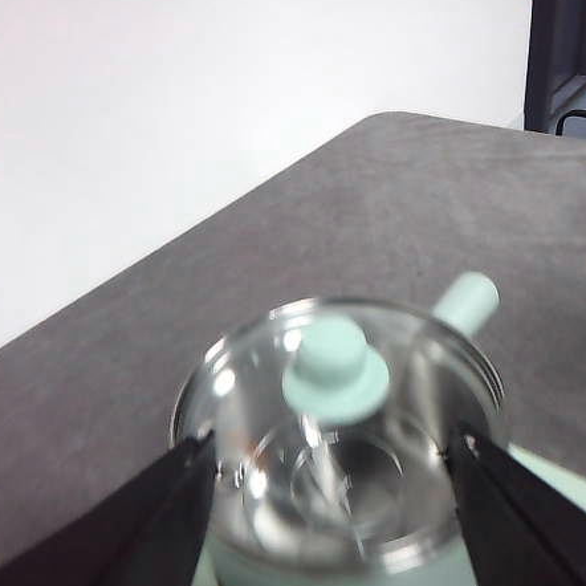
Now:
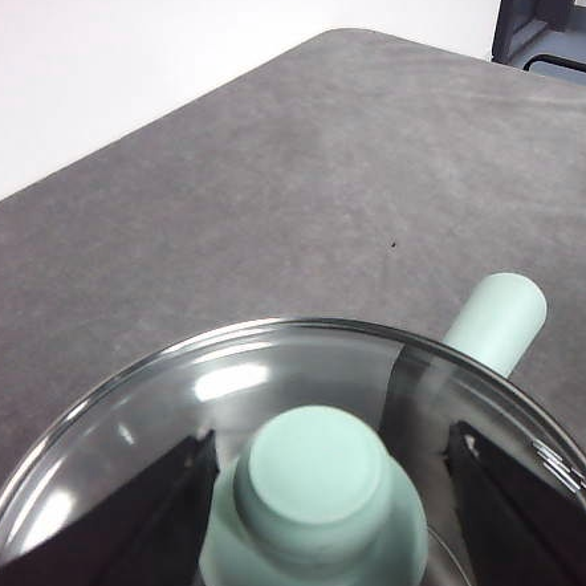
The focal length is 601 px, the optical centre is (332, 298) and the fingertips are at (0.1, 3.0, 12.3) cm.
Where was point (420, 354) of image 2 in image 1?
[406, 316]
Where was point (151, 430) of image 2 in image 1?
[265, 357]
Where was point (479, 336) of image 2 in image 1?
[450, 310]
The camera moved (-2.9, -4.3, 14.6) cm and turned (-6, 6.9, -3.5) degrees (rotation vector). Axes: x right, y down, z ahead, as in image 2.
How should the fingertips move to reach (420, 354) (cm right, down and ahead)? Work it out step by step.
Match in image 1: (406, 316)
Lens distortion: small
With the camera's turn undone = (406, 316) rotated by (6, -6.9, 3.5) degrees = (334, 255)
Parallax in y = 255 - 354 = -99 px
Pixels from centre = 255 - 298 = -43 px
Depth = (focal length * move down - pixels from centre * move ahead) / parallax = (601 * (-4.3) - (-43) * 14.6) / (-99) = (-2584.3 - (-627.8)) / (-99) = -1956.5 / (-99) = 19.8 cm
Right of the camera = (x - centre x) * depth / focal length = (420 - 332) * 19.8 / 601 = 2.9 cm
Down from the camera = (y - centre y) * depth / focal length = (354 - 298) * 19.8 / 601 = 1.8 cm
Offset = (right, down, depth) - fingertips = (2.9, 1.8, 19.8) - (0.1, 3.0, 12.3) = (2.8, -1.2, 7.5) cm
Is that point where the fingertips would close? no
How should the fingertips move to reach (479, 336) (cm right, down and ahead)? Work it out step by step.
Match in image 1: (450, 310)
Lens distortion: small
With the camera's turn undone = (450, 310) rotated by (6, -6.9, 3.5) degrees = (377, 252)
Parallax in x = 377 - 479 = -102 px
Pixels from centre = 377 - 332 = 45 px
Depth = (focal length * move right - pixels from centre * move ahead) / parallax = (601 * (-2.9) - 45 * 14.6) / (-102) = (-1742.9 - 657) / (-102) = -2399.9 / (-102) = 23.5 cm
Right of the camera = (x - centre x) * depth / focal length = (479 - 332) * 23.5 / 601 = 5.7 cm
Down from the camera = (y - centre y) * depth / focal length = (336 - 298) * 23.5 / 601 = 1.5 cm
Offset = (right, down, depth) - fingertips = (5.7, 1.5, 23.5) - (0.1, 3.0, 12.3) = (5.6, -1.5, 11.2) cm
Is that point where the fingertips would close? no
